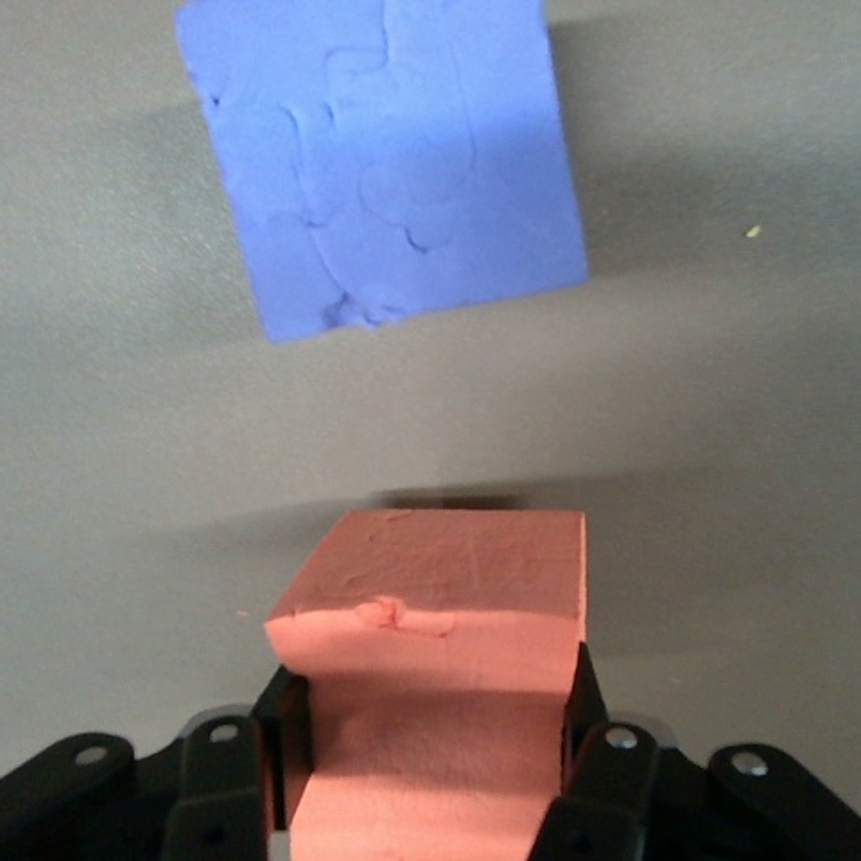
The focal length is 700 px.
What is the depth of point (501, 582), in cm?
14.2
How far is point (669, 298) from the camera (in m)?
0.18
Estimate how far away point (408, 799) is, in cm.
14.1
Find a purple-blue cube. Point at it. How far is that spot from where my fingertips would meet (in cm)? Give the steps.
Where the fingertips would meet: at (440, 701), depth ~ 16.4 cm
Purple-blue cube: at (381, 162), depth ~ 11.8 cm
Forward = object depth - fingertip depth = 11.8 - 16.4 = -4.6 cm
Right of the fingertips ~ -0.7 cm
Down from the fingertips ~ -10.9 cm
Distance = sqrt(forward**2 + right**2 + down**2) = sqrt((-4.6)**2 + (-0.7)**2 + (-10.9)**2) = 11.9 cm
